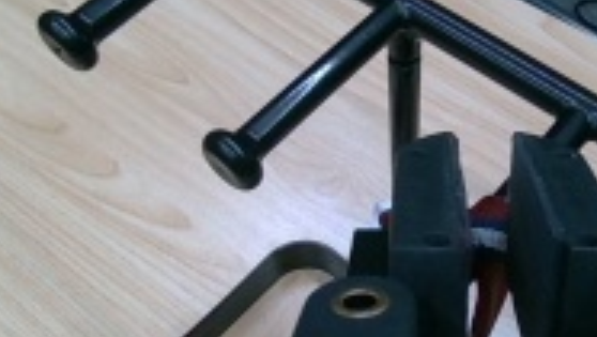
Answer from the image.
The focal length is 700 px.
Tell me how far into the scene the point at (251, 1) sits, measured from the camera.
42.8 centimeters
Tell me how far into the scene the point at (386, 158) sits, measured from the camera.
35.3 centimeters
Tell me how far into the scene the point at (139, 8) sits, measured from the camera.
15.5 centimeters
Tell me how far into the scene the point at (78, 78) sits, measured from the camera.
40.3 centimeters
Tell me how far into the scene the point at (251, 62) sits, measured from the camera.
39.9 centimeters
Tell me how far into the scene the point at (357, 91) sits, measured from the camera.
38.1 centimeters
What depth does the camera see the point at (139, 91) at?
39.3 centimeters
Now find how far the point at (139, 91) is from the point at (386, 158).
13.8 centimeters
